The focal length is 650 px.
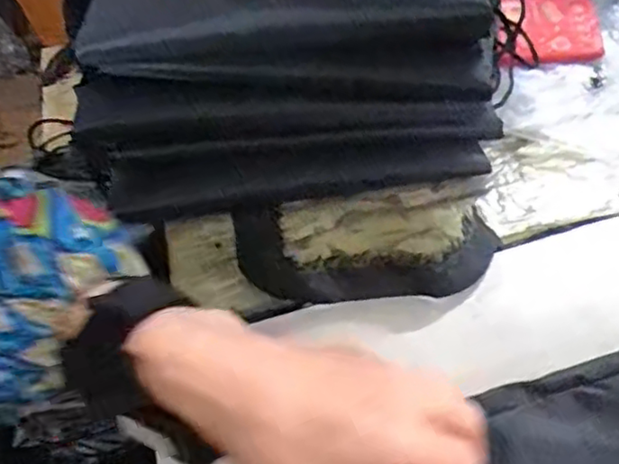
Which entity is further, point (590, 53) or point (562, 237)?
point (590, 53)

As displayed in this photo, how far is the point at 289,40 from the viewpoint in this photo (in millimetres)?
461

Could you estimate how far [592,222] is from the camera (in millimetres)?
451

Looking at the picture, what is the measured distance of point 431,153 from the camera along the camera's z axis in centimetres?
49.0

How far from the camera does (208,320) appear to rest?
281mm

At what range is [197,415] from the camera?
0.265m

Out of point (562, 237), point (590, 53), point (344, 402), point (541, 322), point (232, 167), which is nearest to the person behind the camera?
point (344, 402)

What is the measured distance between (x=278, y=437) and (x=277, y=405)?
0.013m

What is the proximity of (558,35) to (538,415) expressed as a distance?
0.374 m

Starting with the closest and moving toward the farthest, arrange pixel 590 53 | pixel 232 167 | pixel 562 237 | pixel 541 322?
pixel 541 322 < pixel 562 237 < pixel 232 167 < pixel 590 53

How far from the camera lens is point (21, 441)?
647 millimetres

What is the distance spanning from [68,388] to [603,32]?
1.757 ft

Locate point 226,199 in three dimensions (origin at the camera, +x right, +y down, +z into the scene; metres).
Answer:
(-0.061, -0.024, 0.497)

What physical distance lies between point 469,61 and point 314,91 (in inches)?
4.45

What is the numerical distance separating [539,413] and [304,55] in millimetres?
287

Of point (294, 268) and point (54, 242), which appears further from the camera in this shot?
point (294, 268)

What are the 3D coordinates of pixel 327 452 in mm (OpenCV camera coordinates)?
(8, 89, 262)

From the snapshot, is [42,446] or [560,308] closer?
[560,308]

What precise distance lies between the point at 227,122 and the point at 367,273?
15.7 centimetres

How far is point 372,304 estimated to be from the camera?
41.8 centimetres

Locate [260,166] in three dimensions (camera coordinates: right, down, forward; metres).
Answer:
(-0.035, -0.049, 0.488)

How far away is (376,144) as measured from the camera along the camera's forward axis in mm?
488

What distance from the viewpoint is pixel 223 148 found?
0.485m
